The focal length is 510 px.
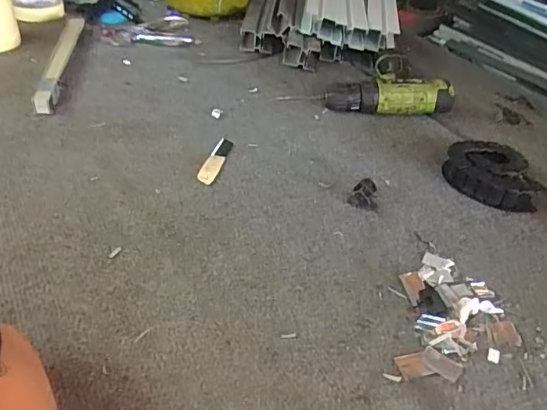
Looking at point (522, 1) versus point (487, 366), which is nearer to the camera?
point (487, 366)

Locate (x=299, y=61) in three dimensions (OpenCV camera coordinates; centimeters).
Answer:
(4.3, -24.0, 84.6)

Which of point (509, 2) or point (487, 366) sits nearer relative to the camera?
point (487, 366)

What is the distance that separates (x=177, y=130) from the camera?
65.2 cm

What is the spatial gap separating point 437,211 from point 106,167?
14.74 inches

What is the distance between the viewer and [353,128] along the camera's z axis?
0.704 meters

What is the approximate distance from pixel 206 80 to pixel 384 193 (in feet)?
1.115

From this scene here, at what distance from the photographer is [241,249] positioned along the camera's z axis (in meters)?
0.493

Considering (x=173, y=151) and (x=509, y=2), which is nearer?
(x=173, y=151)

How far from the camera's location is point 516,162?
1.949 feet

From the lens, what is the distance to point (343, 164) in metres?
0.636

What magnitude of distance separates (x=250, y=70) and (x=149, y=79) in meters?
0.171

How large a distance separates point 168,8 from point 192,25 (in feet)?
0.251

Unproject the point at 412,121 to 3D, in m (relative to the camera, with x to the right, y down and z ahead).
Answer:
(0.203, -0.122, 0.736)

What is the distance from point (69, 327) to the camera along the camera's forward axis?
0.404 meters

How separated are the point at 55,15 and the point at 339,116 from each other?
0.532m

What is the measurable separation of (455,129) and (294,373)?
0.497 meters

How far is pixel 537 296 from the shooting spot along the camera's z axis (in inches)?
18.47

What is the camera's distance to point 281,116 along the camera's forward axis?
28.31 inches

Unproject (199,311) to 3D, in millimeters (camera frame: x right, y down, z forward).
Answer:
(-63, 90, 430)

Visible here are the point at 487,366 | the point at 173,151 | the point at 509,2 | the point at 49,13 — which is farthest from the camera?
the point at 509,2

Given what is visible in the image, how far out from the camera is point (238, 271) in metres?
0.471

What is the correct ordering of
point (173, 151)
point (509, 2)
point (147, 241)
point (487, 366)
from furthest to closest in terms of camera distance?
point (509, 2) > point (173, 151) > point (147, 241) > point (487, 366)
